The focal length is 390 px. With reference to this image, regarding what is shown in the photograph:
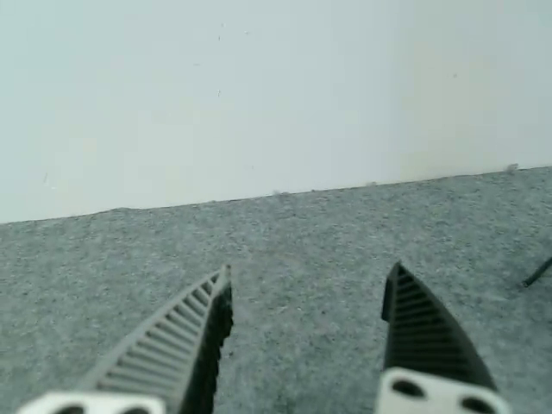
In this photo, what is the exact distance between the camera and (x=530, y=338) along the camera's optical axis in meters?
0.273

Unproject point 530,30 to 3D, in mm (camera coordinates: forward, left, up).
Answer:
(390, -258, 179)

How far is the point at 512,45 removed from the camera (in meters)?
0.396

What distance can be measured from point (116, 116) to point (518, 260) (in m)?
0.393

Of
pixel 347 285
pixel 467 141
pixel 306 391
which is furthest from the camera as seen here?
pixel 467 141

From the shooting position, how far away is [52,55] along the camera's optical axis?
0.344 metres

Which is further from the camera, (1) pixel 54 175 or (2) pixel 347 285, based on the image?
(1) pixel 54 175

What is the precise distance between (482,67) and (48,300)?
465 mm

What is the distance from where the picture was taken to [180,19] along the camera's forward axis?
34.5cm

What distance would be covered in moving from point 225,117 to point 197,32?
0.269 feet

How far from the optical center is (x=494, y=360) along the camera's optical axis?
260 mm

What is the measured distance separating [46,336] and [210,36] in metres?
0.282

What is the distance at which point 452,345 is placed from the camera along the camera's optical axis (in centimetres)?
8.7

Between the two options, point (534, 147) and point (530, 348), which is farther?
point (534, 147)

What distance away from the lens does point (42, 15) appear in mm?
327

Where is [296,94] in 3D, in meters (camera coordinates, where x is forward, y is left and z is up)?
(0.394, -0.022, 0.115)

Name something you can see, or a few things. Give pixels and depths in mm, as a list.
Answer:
- wall [260, 86]: 385 mm

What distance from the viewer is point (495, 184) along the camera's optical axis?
44.8cm
